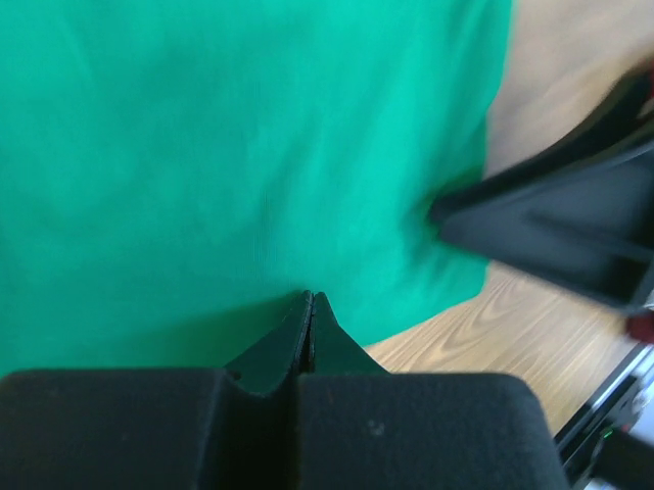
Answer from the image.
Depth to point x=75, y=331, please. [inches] 5.4 inches
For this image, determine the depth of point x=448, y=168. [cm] 22.6 centimeters
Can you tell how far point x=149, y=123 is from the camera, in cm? 13.8 centimeters
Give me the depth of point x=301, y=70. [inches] 6.4 inches
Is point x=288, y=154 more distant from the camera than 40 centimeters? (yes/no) No
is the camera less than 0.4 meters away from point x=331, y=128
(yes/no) Yes
